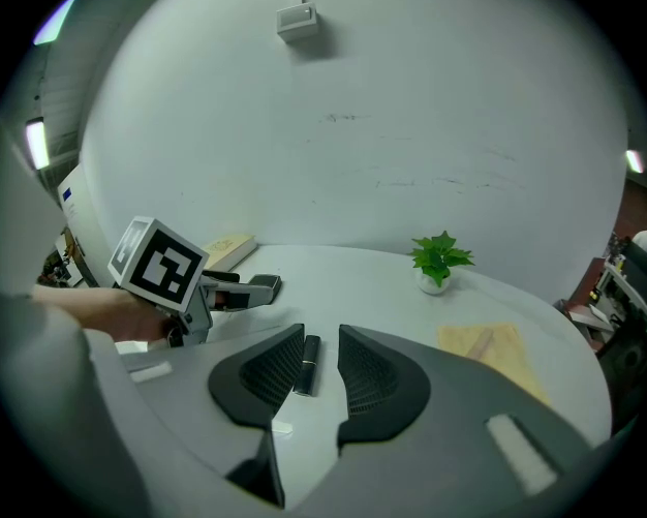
From this vantage point, how far off is pixel 353,287?
Answer:
Roughly 29.5 cm.
Which lies at a shorter distance from the camera: the lipstick tube at pixel 306,365 or pixel 211,203?
Answer:
It's the lipstick tube at pixel 306,365.
What's the depth to pixel 332,265?
Answer:
Somewhere near 36.2 cm.
Length of the straight line joining pixel 314,283 and pixel 386,288?
Answer:
14.1 cm or so.
Please report the distance between the lens and pixel 418,138.
Answer:
Depth: 25.3 cm.
Give me the range from the camera to pixel 314,283.
Answer:
About 31.6 cm from the camera.
Report the depth value at pixel 386,288.
Answer:
It's about 28.1 cm away.
